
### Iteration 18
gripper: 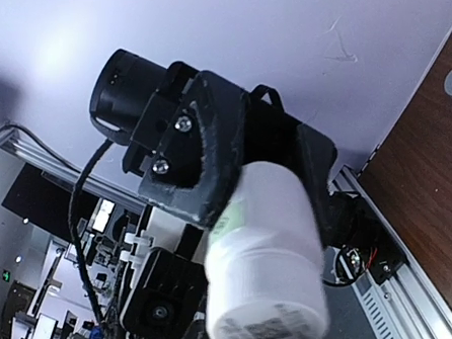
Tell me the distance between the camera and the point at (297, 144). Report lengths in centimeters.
14.8 cm, roughly.

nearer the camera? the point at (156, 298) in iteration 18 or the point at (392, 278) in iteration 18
The point at (156, 298) in iteration 18, I think.


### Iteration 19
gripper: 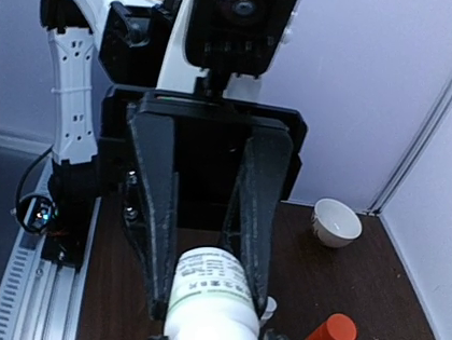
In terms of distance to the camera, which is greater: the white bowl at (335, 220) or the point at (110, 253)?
Looks like the white bowl at (335, 220).

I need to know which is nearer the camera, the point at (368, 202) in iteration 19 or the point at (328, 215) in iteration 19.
Should be the point at (328, 215) in iteration 19.

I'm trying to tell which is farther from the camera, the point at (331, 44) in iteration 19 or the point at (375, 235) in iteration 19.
It would be the point at (375, 235) in iteration 19.


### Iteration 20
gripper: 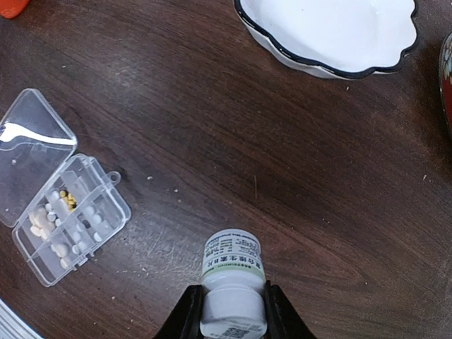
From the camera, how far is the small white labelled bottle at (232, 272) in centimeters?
Estimated at 8.7 cm.

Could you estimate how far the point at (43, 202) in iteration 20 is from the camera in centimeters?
Approximately 16.6 cm.

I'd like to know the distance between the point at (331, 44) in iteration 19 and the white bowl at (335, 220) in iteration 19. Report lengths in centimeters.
Roughly 37.8 cm.

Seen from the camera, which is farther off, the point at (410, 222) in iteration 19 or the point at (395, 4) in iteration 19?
The point at (410, 222) in iteration 19, it's more distant.

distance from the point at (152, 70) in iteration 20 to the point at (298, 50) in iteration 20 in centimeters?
I'd say 10.6 cm.

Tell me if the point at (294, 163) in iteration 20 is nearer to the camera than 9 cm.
no

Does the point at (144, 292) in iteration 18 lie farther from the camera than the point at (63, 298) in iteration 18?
no

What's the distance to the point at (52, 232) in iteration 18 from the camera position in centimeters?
77.5 cm, roughly.

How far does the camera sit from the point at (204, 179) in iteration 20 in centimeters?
Depth: 16.7 cm.

